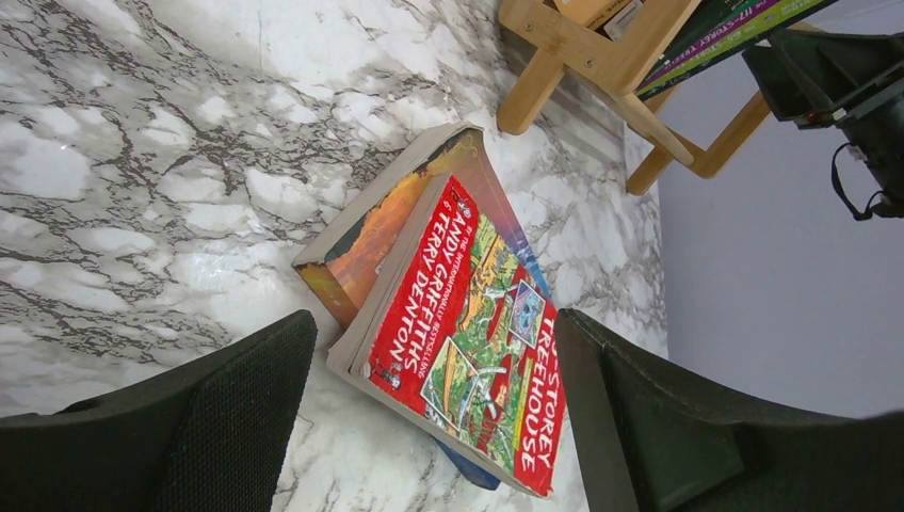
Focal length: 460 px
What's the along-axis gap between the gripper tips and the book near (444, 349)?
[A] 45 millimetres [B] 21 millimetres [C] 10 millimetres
A
